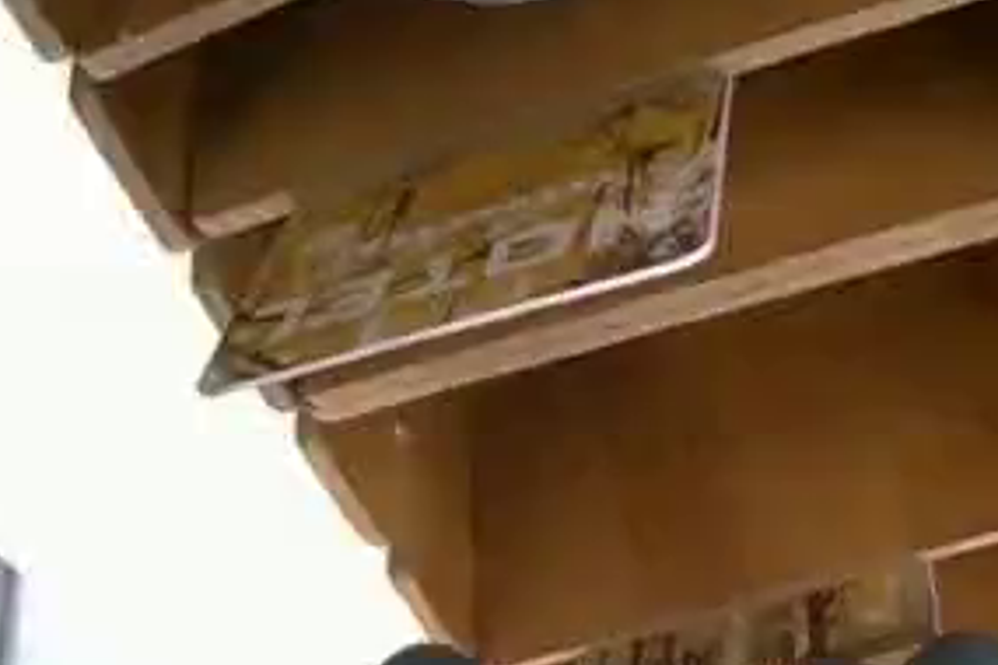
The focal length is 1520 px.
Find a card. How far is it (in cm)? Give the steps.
Location: (481, 239)
Opposite edges: (223, 312), (725, 158)
Apparent size = sqrt((725 - 223)^2 + (312 - 158)^2) = 525 px
Actual size ≈ 5.7 cm
Distance = focal length * actual size / apparent size = 1520 * 5.7 / 525 = 16.5 cm
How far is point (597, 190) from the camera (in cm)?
15.7
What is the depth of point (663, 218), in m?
0.147
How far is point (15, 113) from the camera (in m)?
0.291
